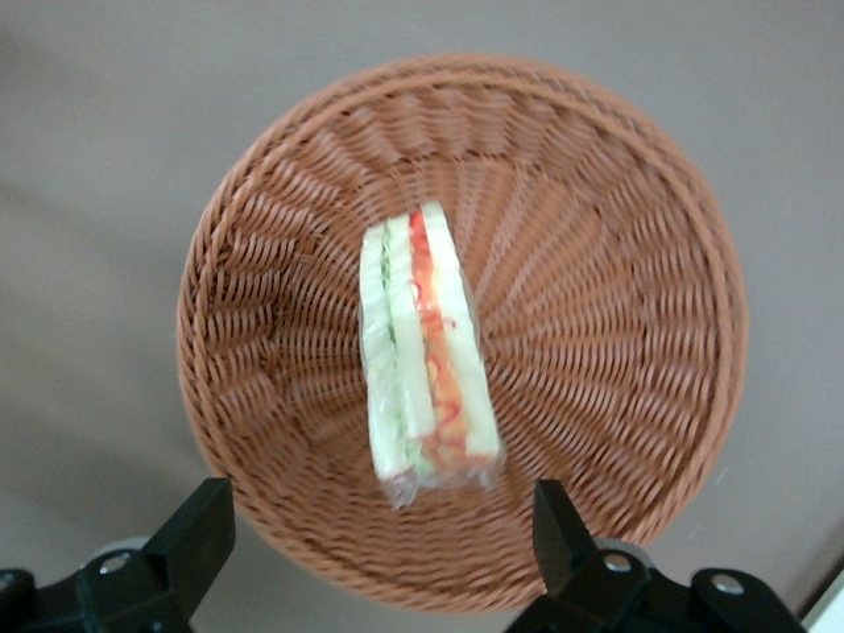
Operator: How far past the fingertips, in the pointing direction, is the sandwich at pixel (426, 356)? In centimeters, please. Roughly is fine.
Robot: That'd be 6 centimeters.
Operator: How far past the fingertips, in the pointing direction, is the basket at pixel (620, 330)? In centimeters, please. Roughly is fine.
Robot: That'd be 14 centimeters.
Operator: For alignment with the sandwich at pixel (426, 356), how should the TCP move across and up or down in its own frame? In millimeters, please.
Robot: You'd move 13 millimeters to the right and 30 millimeters up.
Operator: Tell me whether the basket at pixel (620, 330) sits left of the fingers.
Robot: no
